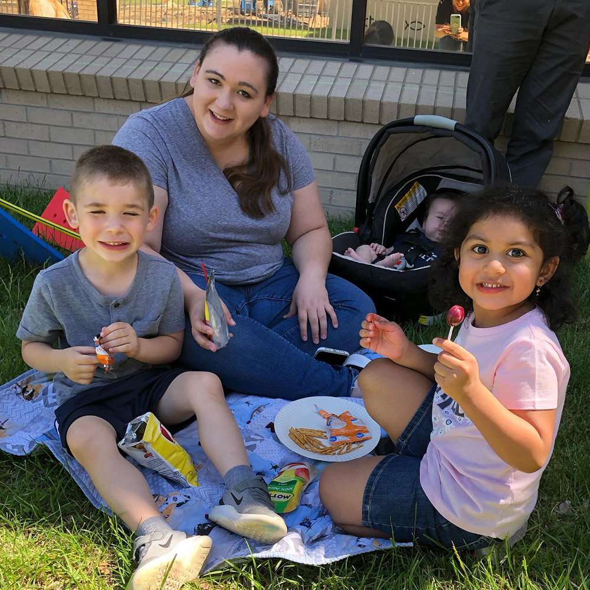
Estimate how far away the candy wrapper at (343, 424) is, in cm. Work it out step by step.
Opposite edges: (315, 405), (371, 438)
Physical size parallel to the image plane ≈ 24.2 cm
Size in the image = sqrt((371 - 315)^2 + (438 - 405)^2) = 65 px
Focal length ≈ 690 px
Distance from the camera = focal length * physical size / size in the image = 690 * 24.2 / 65 = 256.9 cm
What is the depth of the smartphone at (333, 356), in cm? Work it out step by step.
Opposite edges: (314, 353), (347, 359)
Physical size parallel to the image plane ≈ 14.6 cm
Size in the image = sqrt((347 - 314)^2 + (359 - 353)^2) = 34 px
Distance from the camera = focal length * physical size / size in the image = 690 * 14.6 / 34 = 296.3 cm
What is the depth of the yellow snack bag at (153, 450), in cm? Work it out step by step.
Opposite edges: (131, 421), (197, 486)
Physical size parallel to the image plane ≈ 30.2 cm
Size in the image = sqrt((197 - 131)^2 + (486 - 421)^2) = 93 px
Distance from the camera = focal length * physical size / size in the image = 690 * 30.2 / 93 = 224.1 cm
